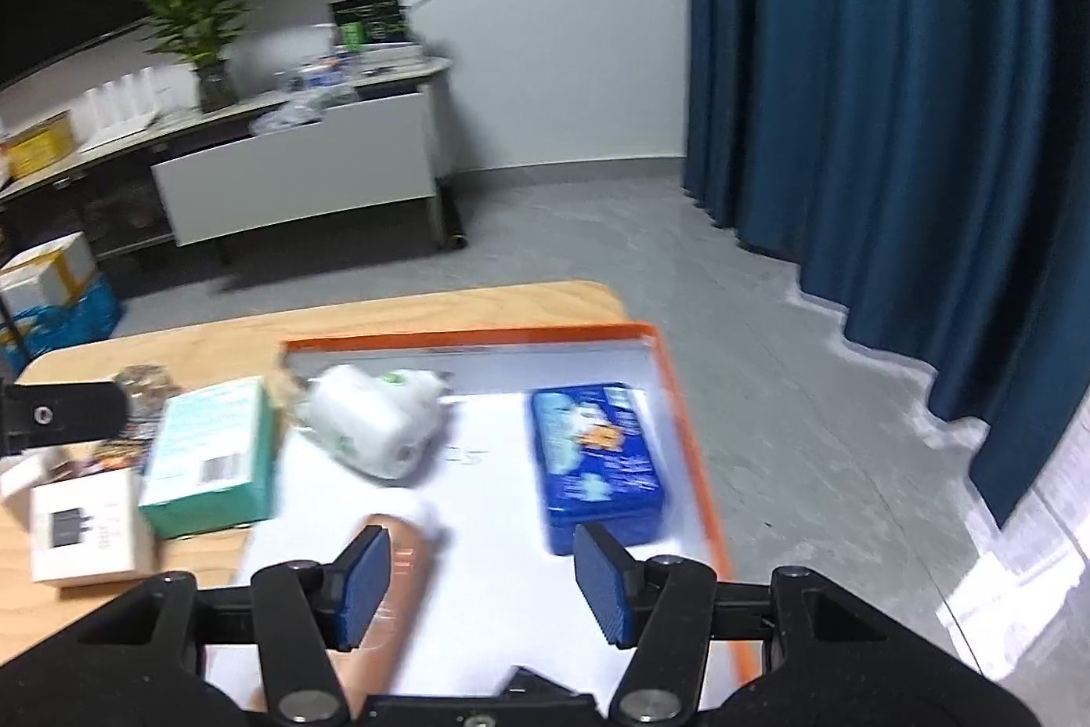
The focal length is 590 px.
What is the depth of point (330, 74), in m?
1.157
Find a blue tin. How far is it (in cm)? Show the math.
Position in the image: (594, 459)
Edge pixels: (538, 473), (654, 458)
Size in the image = sqrt((654 - 538)**2 + (473 - 458)**2) = 117 px
True size ~ 5.6 cm
Depth = focal length * true size / size in the image = 590 * 5.6 / 117 = 28.2 cm
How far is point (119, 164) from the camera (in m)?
1.156
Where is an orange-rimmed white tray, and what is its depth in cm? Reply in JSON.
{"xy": [503, 605], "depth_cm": 25.1}
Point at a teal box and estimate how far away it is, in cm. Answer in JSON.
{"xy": [211, 459], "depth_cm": 29.9}
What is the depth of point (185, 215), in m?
1.132
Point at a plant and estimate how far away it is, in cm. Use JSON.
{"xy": [197, 17], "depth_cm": 102.8}
